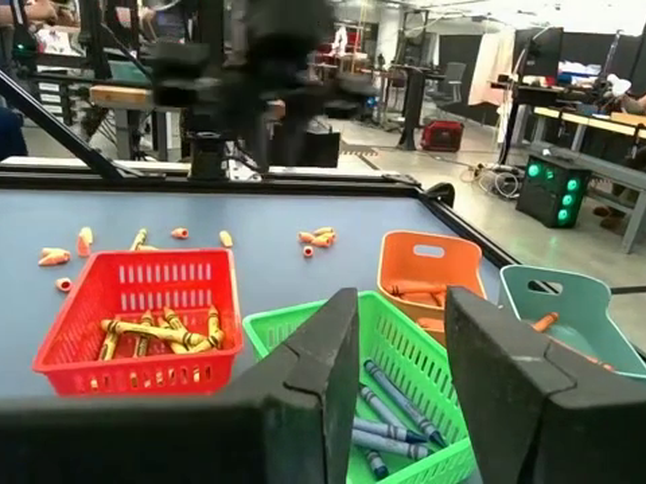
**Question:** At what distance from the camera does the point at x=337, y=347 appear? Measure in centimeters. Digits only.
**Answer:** 7

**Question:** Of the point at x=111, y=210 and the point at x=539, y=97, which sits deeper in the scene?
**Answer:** point at x=539, y=97

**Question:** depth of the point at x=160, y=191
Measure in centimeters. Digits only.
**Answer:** 72

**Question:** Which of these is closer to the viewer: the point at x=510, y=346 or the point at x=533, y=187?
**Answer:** point at x=510, y=346

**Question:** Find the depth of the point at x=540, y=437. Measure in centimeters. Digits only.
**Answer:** 6

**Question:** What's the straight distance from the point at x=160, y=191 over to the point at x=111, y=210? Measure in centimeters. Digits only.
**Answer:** 10

